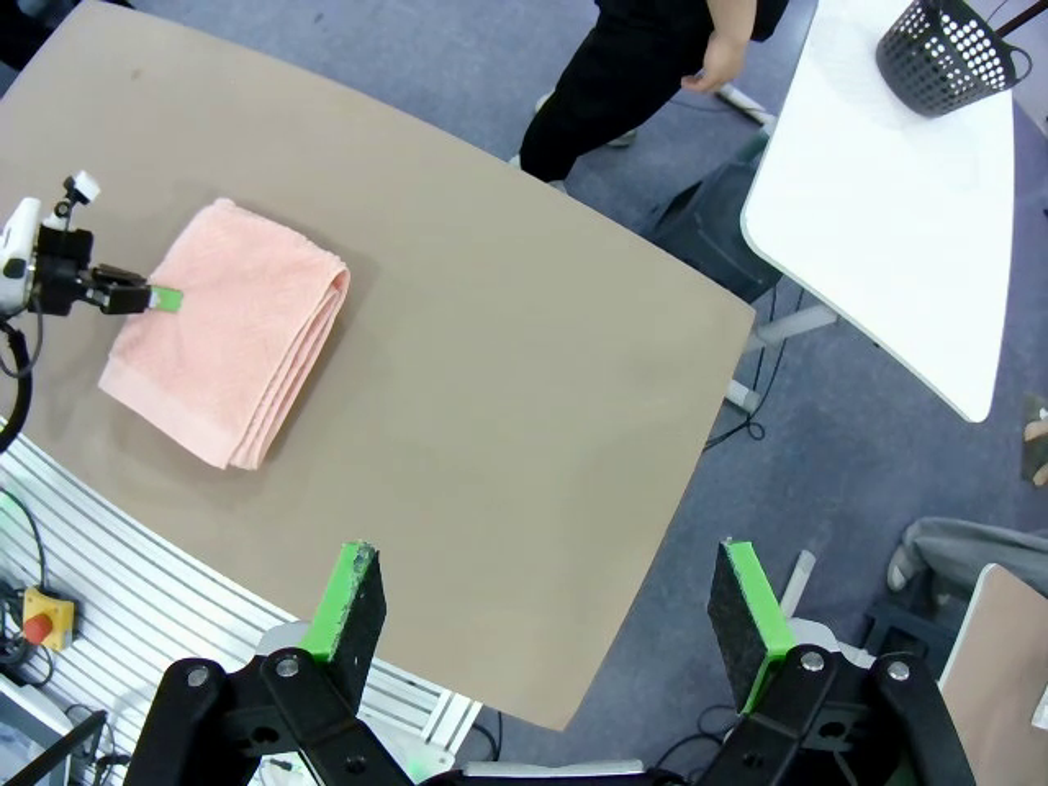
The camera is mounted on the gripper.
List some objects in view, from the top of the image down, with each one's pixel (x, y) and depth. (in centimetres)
1. black plastic basket: [939, 58]; 73.6 cm
2. dark gray trash bin: [700, 228]; 128.0 cm
3. pink folded towel: [221, 374]; 56.5 cm

